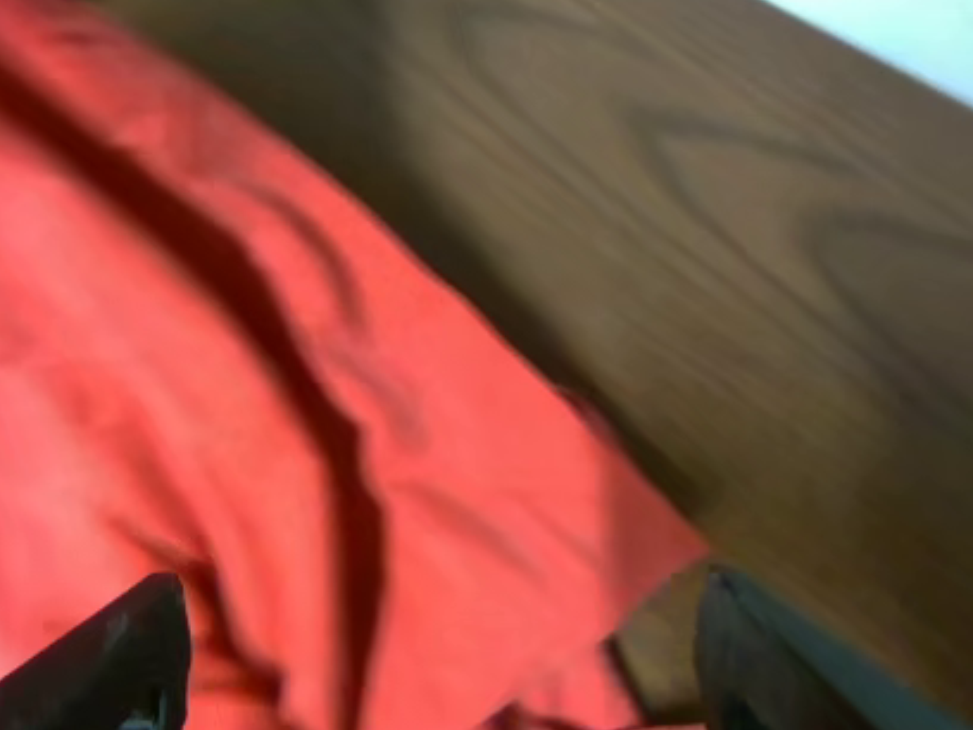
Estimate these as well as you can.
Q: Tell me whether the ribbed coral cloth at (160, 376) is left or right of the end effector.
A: left
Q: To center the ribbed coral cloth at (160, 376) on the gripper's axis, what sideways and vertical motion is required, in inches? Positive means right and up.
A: (-3.7, -1.8)
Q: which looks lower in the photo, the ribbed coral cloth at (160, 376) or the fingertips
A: the fingertips
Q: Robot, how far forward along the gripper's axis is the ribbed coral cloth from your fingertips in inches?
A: 6.3
